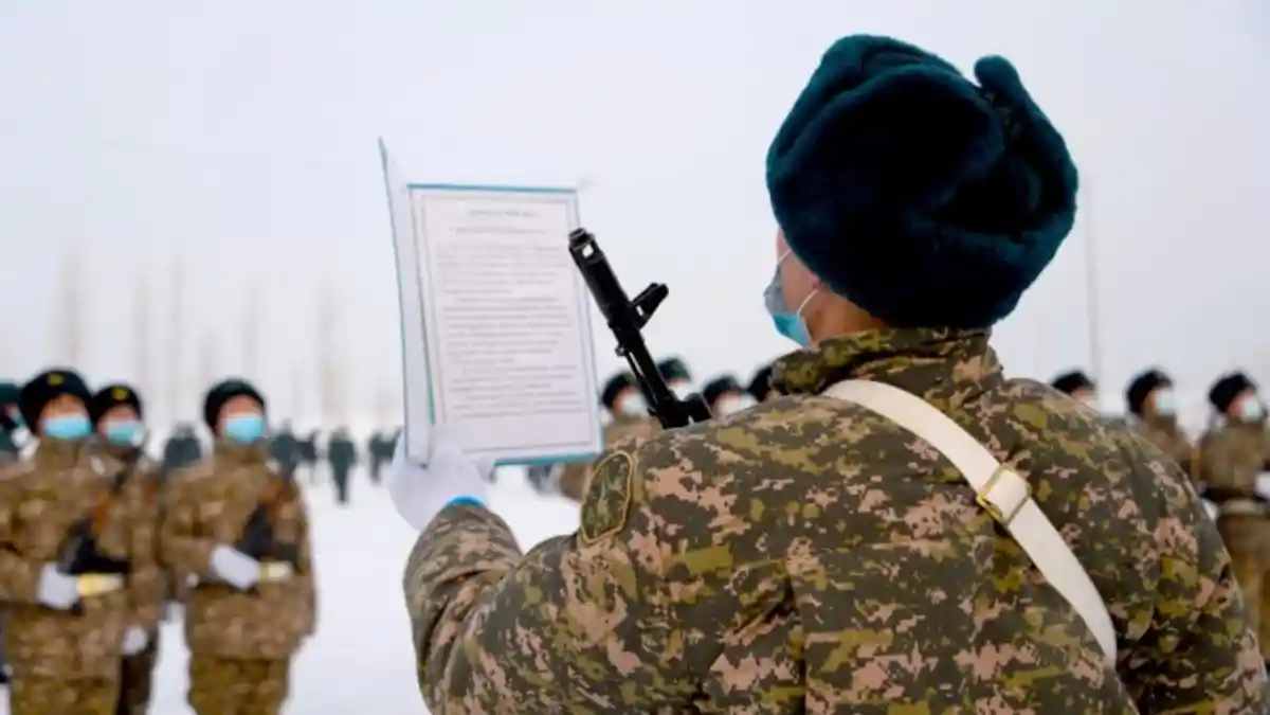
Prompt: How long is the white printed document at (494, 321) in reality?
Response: 0.31 metres

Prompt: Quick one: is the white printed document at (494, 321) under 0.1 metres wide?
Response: no

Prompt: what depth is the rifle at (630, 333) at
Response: 1.83 metres

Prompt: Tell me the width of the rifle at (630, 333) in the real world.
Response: 0.07 metres

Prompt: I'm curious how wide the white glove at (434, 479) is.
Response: 0.10 metres

